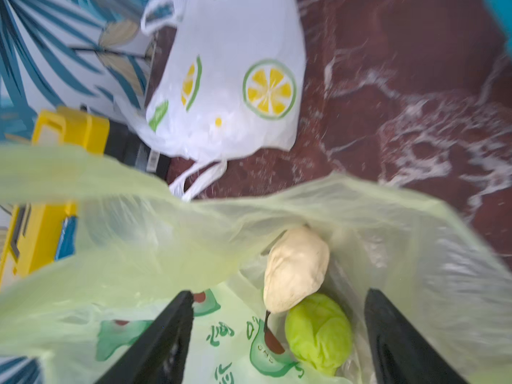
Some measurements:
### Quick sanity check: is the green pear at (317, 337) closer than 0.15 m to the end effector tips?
Nope

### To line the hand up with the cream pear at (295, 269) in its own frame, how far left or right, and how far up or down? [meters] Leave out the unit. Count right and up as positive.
[+0.016, -0.118]

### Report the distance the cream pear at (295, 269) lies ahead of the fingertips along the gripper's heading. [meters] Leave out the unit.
0.120

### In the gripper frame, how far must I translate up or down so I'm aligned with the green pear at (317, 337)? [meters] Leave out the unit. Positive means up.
-0.168

